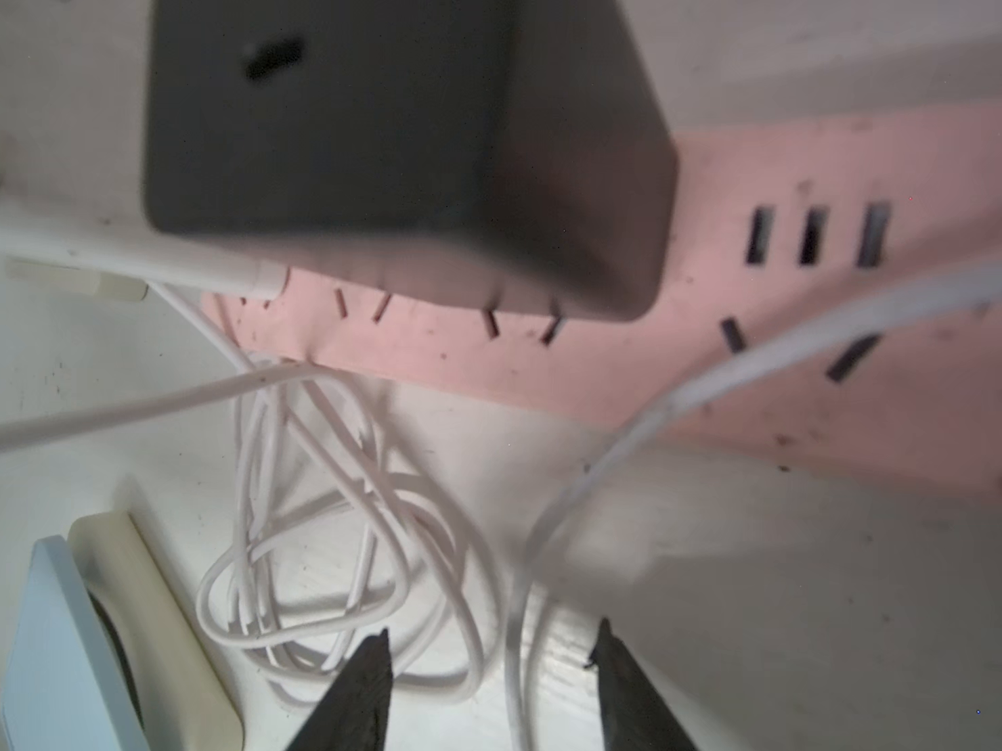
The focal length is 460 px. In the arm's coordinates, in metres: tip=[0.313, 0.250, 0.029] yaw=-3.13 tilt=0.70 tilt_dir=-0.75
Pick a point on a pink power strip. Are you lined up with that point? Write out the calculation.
Pink power strip: at (986, 404)
Going straight down, the gripper lands at: (537, 618)
Error right in the picture ≈ 0.072 m
Error up in the picture ≈ 0.051 m
Picture right, in the arm's axes = (cos(yaw), sin(yaw)) = (cos(-3.13), sin(-3.13)) = (-1.000, -0.012)
Picture up, in the arm's axes = (-sin(yaw), cos(yaw)) = (0.012, -1.000)
Move = error right * picture right + error up * picture up = 0.072 * (-1.000, -0.012) + 0.051 * (0.012, -1.000) = (-0.071, -0.052) m
New position = tip + move = (0.313, 0.250) + (-0.071, -0.052) = (0.242, 0.198) m
Distance to move = sqrt((-0.071)^2 + (-0.052)^2) = 0.088 m
Lined up (within 0.02 m)? 0.088 >= 0.02, so no
